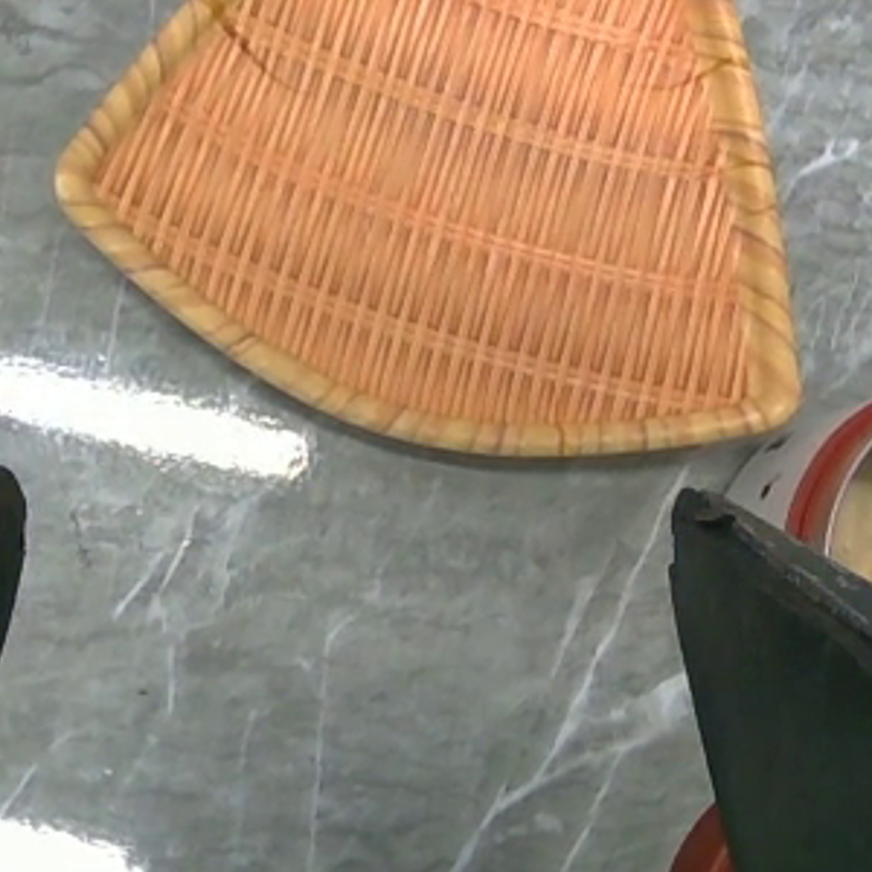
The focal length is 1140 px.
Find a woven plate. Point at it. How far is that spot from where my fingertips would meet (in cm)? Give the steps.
Where the fingertips would meet: pixel (343, 509), depth ≈ 14.9 cm
Woven plate: pixel (434, 161), depth ≈ 37.5 cm
Ahead = object depth − fingertip depth = 37.5 − 14.9 = 22.6 cm
Right of the fingertips ≈ 2.1 cm
Down from the fingertips ≈ -8.7 cm
Distance = √(ahead² + right² + down²) = √(22.6² + 2.1² + (-8.7)²) = 24.3 cm
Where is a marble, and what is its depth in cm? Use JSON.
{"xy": [338, 780], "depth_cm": 34.9}
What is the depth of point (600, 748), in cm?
36.0
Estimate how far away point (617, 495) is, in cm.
37.4
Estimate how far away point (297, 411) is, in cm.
36.5
